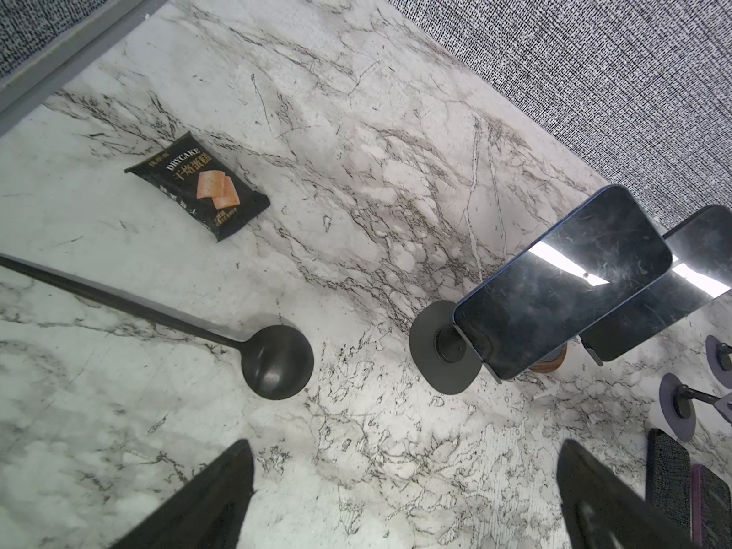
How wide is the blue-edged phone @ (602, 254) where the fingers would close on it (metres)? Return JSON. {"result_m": 0.068}
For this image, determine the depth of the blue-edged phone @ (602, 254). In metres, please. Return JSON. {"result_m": 0.209}
